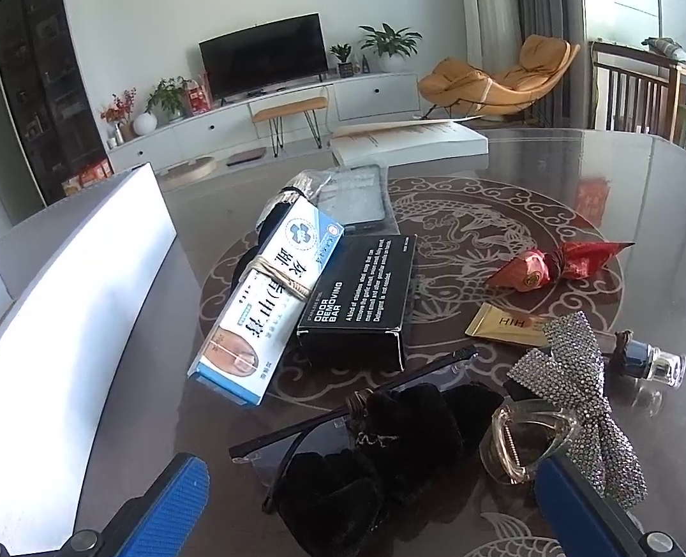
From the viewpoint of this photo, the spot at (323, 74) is 274.7cm away.
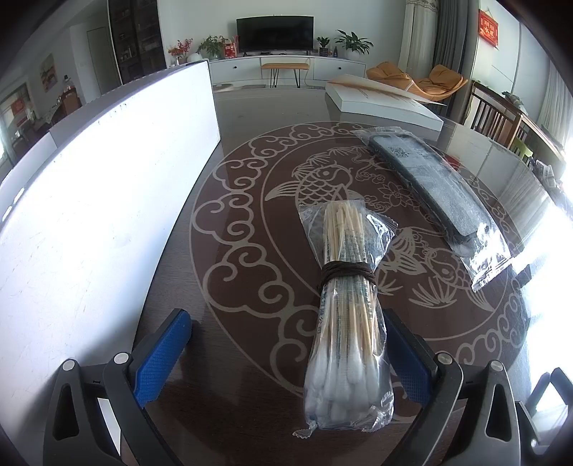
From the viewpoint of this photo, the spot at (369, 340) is 7.5cm away.
